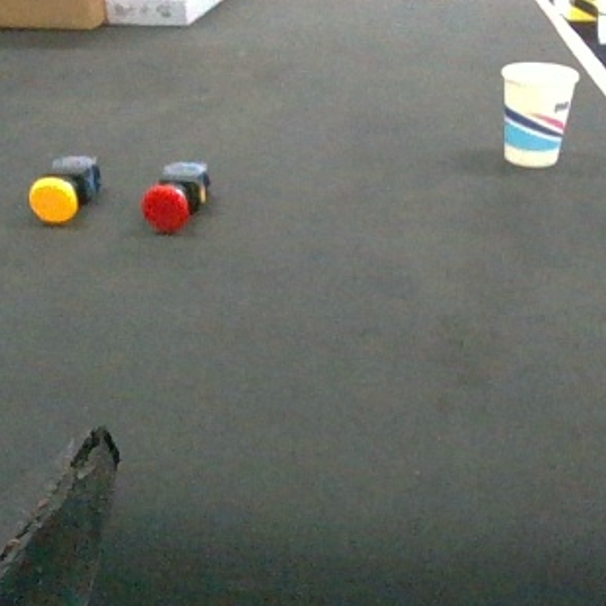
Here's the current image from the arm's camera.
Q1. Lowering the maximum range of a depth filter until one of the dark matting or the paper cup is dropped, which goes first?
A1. The paper cup.

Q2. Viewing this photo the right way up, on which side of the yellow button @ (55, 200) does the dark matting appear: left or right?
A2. Right.

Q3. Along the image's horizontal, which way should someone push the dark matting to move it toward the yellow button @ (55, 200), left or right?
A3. Left.

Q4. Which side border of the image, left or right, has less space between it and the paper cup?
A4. Right.

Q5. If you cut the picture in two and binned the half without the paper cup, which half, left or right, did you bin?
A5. Left.

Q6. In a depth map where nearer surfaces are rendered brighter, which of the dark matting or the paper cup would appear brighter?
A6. The dark matting.

